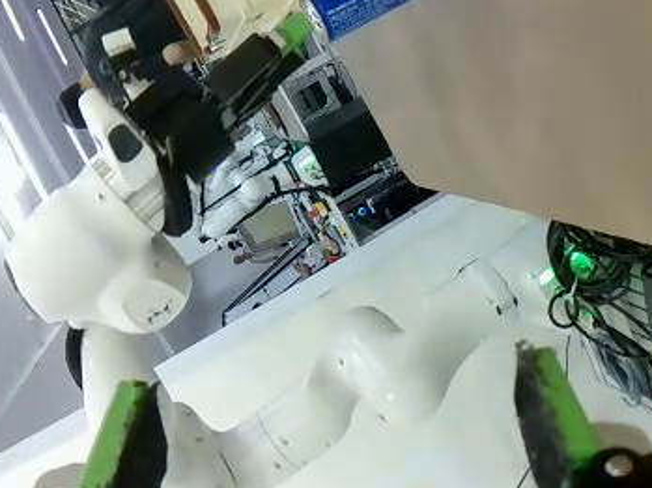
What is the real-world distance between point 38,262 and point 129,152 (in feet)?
0.411

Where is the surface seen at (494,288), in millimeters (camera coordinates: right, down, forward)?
(243, 67, 944)

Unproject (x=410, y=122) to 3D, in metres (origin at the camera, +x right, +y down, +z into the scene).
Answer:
(0.121, -0.174, 0.941)

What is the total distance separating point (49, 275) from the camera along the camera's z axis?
0.527 meters

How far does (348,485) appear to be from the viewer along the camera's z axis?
171.4 centimetres

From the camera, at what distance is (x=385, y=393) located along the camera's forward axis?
87.9cm

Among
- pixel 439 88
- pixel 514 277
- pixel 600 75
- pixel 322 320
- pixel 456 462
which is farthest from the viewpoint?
pixel 322 320

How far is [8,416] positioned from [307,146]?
6.618 feet

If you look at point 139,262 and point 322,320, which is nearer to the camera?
point 139,262

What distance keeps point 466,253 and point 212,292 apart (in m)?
4.808

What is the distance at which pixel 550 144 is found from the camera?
595mm

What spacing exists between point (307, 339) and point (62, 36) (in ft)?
15.874

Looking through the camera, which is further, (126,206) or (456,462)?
(456,462)

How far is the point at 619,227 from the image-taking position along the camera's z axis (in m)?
0.556

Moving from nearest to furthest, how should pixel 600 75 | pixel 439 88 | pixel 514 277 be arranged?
1. pixel 600 75
2. pixel 439 88
3. pixel 514 277

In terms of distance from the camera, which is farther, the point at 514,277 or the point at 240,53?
the point at 514,277

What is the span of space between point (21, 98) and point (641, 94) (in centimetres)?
572.7

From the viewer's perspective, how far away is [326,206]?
133.88 inches

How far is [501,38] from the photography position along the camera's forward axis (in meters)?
0.562

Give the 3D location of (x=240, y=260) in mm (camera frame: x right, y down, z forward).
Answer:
(-808, 162, 6225)

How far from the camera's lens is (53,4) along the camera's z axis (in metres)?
5.491

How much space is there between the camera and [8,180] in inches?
180.71

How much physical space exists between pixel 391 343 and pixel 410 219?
133.4cm
